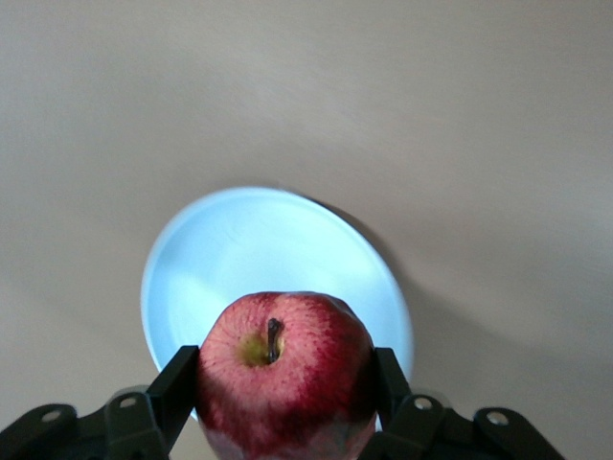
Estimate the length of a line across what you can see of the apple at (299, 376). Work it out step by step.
Physical size ≈ 6.5 cm
Opposite edges: (196, 376), (374, 376)
Apparent size = 374 − 196 = 178 px
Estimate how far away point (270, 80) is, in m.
0.253
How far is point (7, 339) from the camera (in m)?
0.374
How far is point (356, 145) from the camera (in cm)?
24.3
